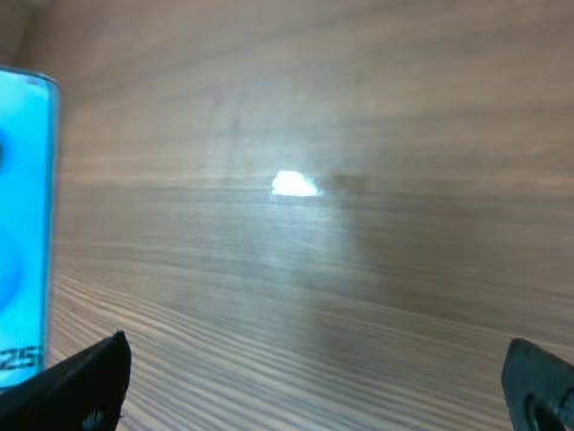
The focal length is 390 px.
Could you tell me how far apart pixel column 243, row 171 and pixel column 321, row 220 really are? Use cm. 10.3 cm.
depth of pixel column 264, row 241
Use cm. 33.1 cm.
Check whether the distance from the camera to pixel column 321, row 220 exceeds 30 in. No.
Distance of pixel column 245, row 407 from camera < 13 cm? No.
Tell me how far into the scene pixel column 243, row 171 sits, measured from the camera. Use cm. 36.8 cm.
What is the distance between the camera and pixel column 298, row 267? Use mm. 305 mm.
